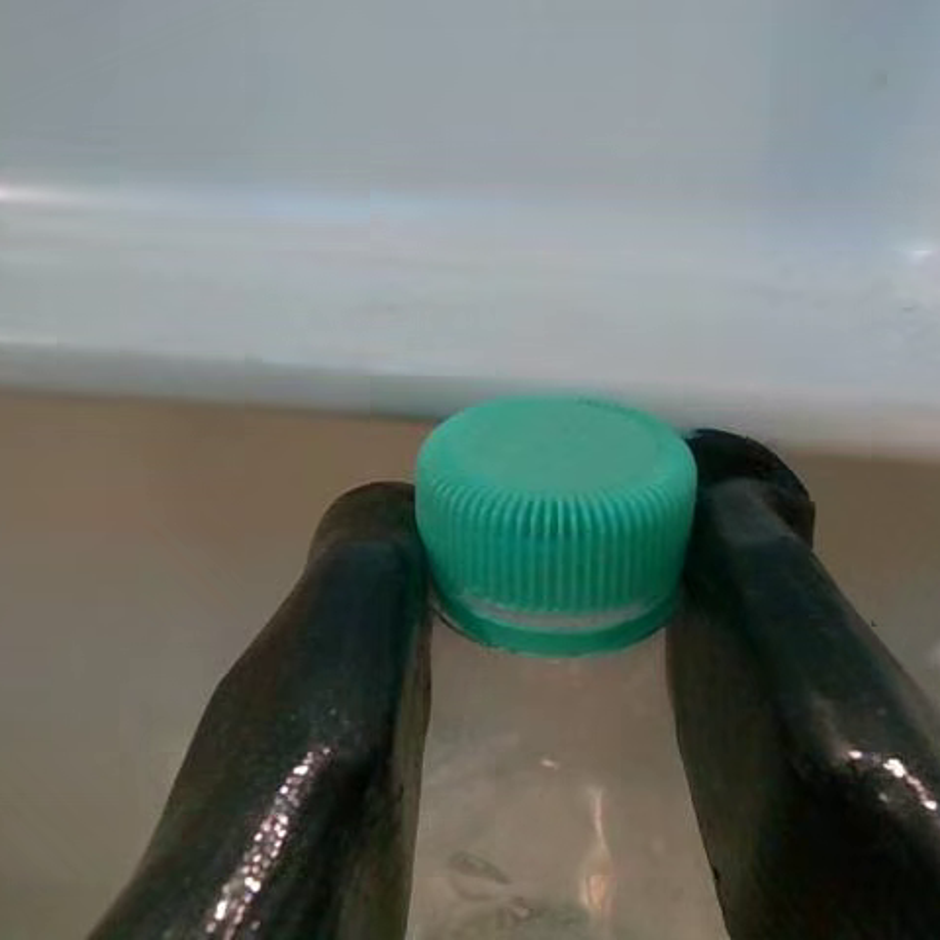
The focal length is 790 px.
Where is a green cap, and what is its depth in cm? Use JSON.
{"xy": [555, 500], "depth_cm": 7.4}
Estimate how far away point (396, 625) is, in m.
0.068
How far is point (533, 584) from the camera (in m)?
0.076
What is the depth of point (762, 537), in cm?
7.6
